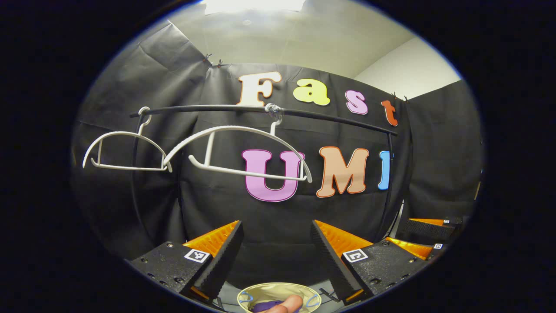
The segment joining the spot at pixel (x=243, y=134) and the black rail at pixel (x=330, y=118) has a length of 44.3 centimetres.
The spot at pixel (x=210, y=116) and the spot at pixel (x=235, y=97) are 19.1 centimetres apart.
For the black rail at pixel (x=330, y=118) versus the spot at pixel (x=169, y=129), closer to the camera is the black rail at pixel (x=330, y=118).
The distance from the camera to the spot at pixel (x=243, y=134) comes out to 64.9 centimetres.
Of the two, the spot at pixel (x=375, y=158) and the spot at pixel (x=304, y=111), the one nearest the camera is the spot at pixel (x=304, y=111).
